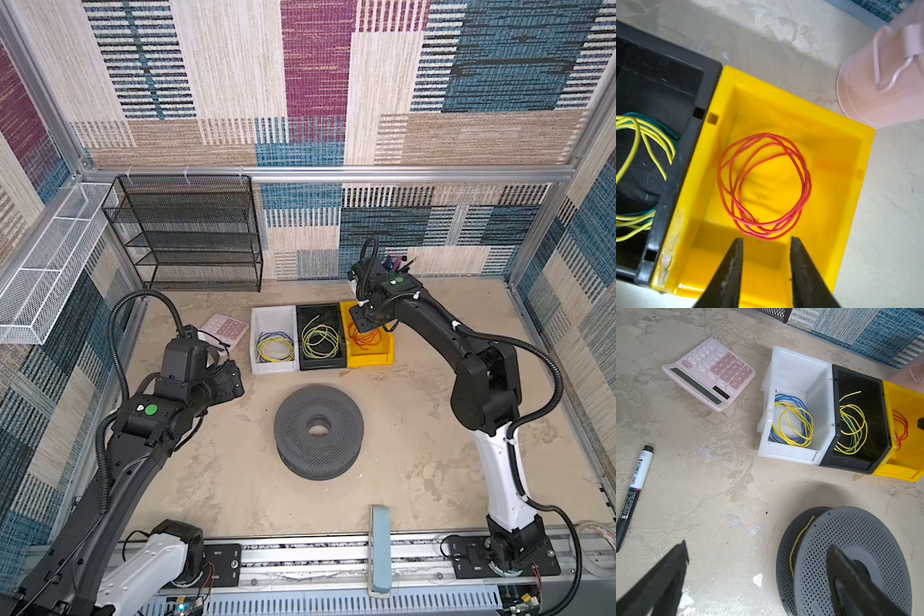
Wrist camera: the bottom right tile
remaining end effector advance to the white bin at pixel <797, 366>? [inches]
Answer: 12.1 inches.
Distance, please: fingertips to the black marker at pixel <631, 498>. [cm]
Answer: 24.0 centimetres.
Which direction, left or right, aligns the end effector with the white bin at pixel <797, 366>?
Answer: Right.
